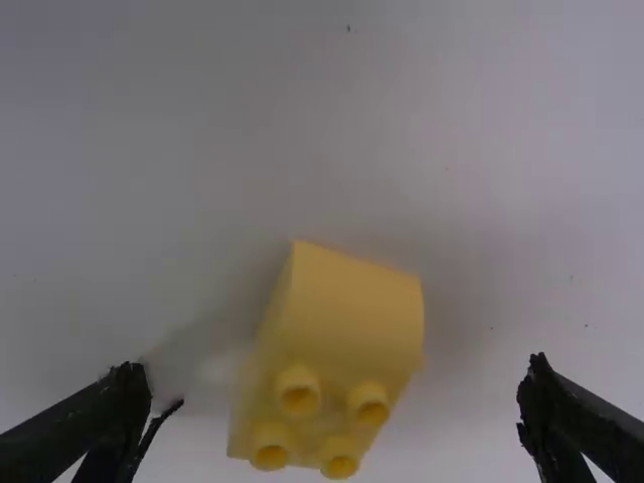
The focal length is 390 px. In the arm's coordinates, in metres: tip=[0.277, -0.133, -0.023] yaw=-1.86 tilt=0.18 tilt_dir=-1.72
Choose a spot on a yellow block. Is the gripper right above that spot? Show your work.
Yellow block: at (352, 313)
Going straight down, the gripper lands at: (332, 387)
Gap right in the image: about 0.002 m
Gap up in the image: about 0.027 m
Image right, in the arm's axes = (cos(yaw), sin(yaw)) = (cos(-1.86), sin(-1.86)) = (-0.285, -0.958)
Image up, in the arm's axes = (-sin(yaw), cos(yaw)) = (0.958, -0.285)
Move = gap right * image right + gap up * image up = 0.002 * (-0.285, -0.958) + 0.027 * (0.958, -0.285) = (0.025, -0.010) m
New position = tip + move = (0.277, -0.133) + (0.025, -0.010) = (0.302, -0.143) m
Distance to move = sqrt(0.025^2 + (-0.010)^2) = 0.027 m
Lined up (within 0.02 m)? 0.027 >= 0.02, so no
